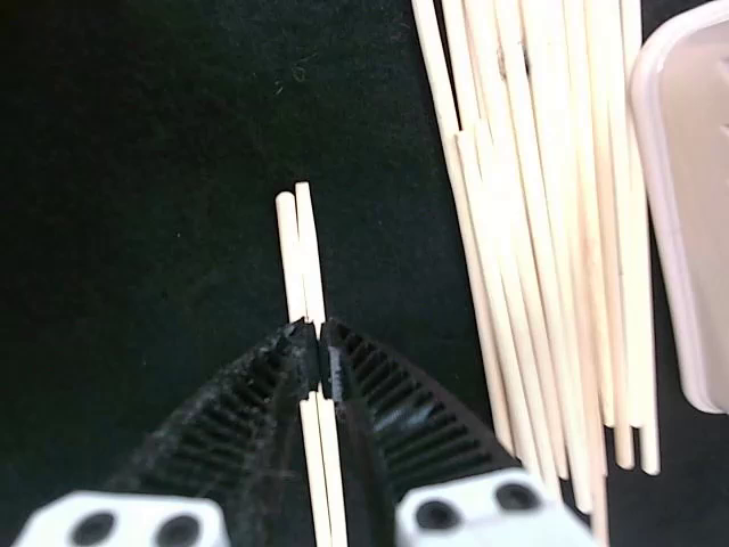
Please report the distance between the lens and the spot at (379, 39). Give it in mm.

149

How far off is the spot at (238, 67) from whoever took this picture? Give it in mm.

146

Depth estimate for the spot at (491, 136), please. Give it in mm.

160

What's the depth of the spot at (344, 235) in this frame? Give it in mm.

163

